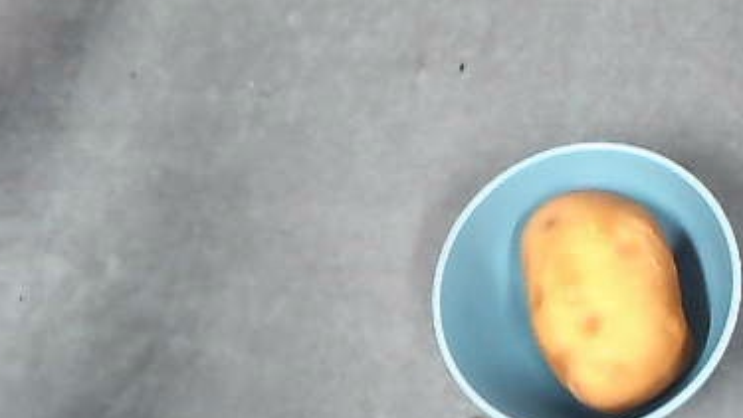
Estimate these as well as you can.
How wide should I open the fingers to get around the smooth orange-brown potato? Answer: 2.3 inches
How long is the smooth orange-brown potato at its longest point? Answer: 3.5 inches
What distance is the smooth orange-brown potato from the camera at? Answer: 13.2 inches
